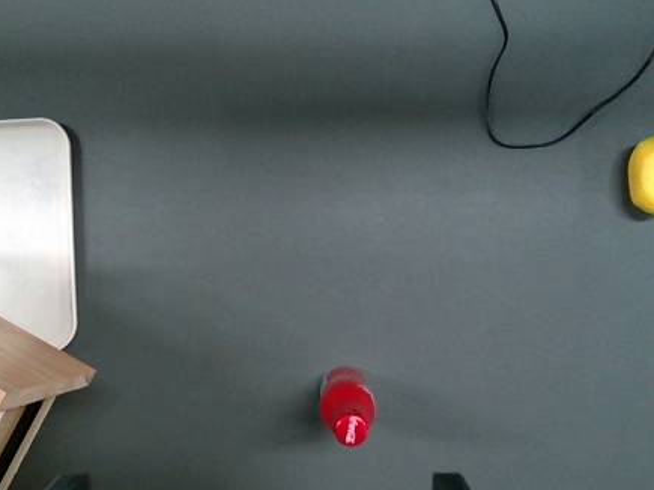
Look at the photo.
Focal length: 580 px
**Question:** please estimate depth for the spot at 218,30
I need it in inches. Use a full sentence.
**Answer:** The depth at the spot at 218,30 is 26.3 in.

**Question:** Which is the closer of the two, the spot at 74,378 or the spot at 526,51? Use a full sentence.
**Answer:** Of the two, the spot at 74,378 and the spot at 526,51, the one nearest the camera is the spot at 74,378.

**Question:** how far apart the spot at 322,442 and the spot at 74,378
I need it in inches. Use a full sentence.
**Answer:** The Euclidean distance from the spot at 322,442 to the spot at 74,378 measures 11.9 in.

**Question:** Estimate depth: the spot at 45,211. I need it in inches. Use a full sentence.
**Answer:** The distance between the lens and the spot at 45,211 is 25.7 in.

